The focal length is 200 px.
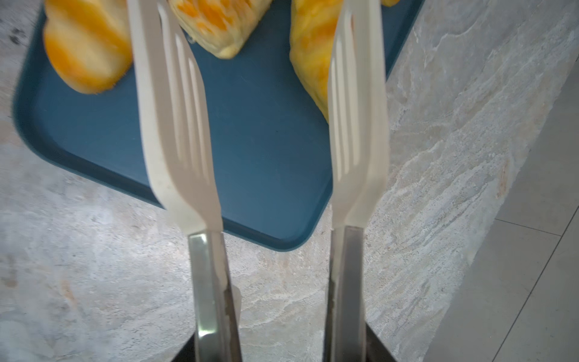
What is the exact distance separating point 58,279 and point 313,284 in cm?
26.5

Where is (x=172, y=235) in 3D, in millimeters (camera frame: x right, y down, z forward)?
(-109, 38, 208)

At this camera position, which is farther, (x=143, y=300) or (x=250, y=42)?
(x=143, y=300)

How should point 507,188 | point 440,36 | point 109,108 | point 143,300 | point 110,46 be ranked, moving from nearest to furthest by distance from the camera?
point 110,46, point 109,108, point 143,300, point 440,36, point 507,188

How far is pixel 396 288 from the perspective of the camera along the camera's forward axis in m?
0.303

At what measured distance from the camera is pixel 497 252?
0.358m

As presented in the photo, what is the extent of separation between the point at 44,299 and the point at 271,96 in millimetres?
281

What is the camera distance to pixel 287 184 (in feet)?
0.735

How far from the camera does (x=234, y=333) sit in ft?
0.203

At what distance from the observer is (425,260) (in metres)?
0.307

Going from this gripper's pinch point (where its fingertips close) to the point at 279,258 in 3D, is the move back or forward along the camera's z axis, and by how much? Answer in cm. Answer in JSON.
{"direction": "forward", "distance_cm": 15.0}

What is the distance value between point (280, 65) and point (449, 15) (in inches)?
8.54

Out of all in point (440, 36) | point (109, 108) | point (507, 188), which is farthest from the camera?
point (507, 188)

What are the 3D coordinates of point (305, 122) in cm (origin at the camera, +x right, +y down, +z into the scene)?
(2.7, -7.1, 21.4)

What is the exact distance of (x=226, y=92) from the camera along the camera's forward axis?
0.191 metres

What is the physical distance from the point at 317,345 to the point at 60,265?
0.309 meters

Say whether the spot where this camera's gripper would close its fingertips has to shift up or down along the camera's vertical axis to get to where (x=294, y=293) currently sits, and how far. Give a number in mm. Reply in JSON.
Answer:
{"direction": "down", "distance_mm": 66}

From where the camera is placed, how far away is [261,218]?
0.738ft

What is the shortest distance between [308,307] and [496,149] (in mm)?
346

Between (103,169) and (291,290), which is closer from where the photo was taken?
(103,169)

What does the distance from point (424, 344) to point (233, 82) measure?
474mm

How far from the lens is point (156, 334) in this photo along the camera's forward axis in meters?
0.224

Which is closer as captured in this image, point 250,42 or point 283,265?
point 250,42

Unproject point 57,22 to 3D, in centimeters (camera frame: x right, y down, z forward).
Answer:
(-14.8, -10.9, 13.7)

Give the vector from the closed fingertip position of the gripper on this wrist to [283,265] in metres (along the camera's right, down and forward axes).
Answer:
(0.007, 0.030, 0.153)

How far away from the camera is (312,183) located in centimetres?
23.1

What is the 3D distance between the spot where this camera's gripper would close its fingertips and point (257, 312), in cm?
18.0
